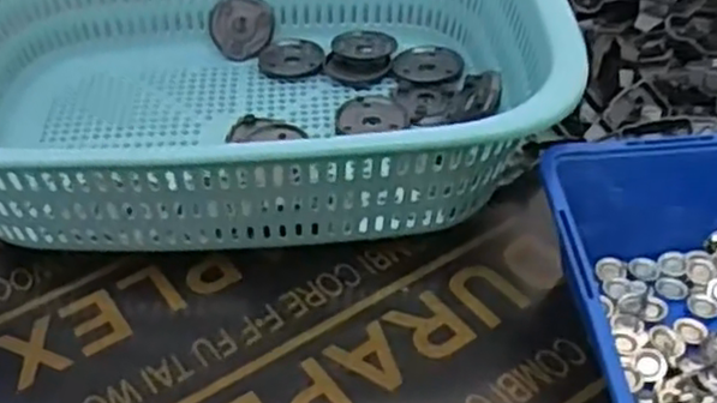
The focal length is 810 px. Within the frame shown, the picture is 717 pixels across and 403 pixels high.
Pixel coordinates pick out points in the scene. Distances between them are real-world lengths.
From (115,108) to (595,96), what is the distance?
29.2 centimetres

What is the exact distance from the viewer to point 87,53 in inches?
20.49

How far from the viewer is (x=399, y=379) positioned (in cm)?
36.7

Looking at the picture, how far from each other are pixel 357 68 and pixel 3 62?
219mm

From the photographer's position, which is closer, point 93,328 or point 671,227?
point 93,328

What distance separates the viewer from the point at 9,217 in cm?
39.2

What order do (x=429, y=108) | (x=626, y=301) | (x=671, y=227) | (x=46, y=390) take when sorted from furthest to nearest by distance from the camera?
1. (x=429, y=108)
2. (x=671, y=227)
3. (x=626, y=301)
4. (x=46, y=390)

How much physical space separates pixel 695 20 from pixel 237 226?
12.95 inches

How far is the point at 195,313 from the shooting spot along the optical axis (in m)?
0.394

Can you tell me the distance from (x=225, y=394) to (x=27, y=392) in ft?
0.300

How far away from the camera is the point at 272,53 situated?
0.543 metres

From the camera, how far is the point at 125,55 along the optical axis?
1.754 ft

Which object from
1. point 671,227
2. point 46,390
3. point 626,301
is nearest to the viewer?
point 46,390

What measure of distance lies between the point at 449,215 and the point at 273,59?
193 millimetres

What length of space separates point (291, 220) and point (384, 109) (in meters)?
0.127

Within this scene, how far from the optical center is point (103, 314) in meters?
0.391

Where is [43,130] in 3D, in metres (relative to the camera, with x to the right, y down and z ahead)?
(-0.196, -0.045, 0.493)

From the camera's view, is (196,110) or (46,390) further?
(196,110)

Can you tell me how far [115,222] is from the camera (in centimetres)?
38.1

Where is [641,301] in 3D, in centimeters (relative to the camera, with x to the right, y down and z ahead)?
(13.3, 4.8, 39.6)

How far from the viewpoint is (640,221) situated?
439 millimetres

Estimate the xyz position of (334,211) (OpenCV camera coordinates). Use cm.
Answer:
(-1.2, 0.5, 38.8)
